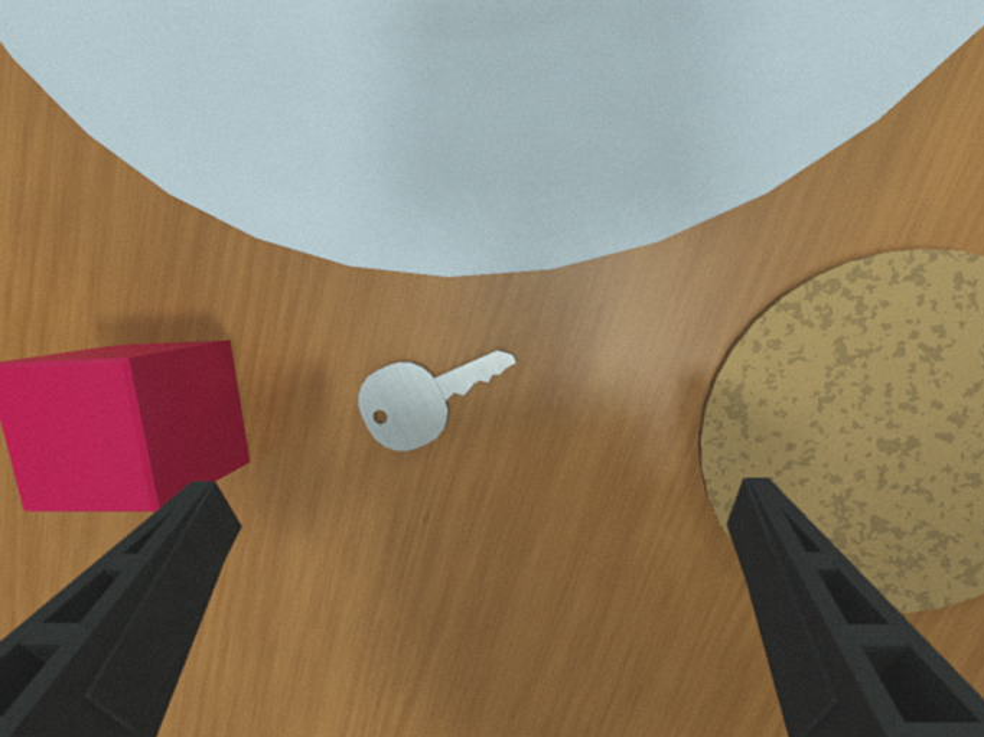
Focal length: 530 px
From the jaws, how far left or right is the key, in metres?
left: 0.019 m
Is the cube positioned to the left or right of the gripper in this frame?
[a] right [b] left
b
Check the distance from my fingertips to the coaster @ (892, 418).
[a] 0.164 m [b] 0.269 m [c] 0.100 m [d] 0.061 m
c
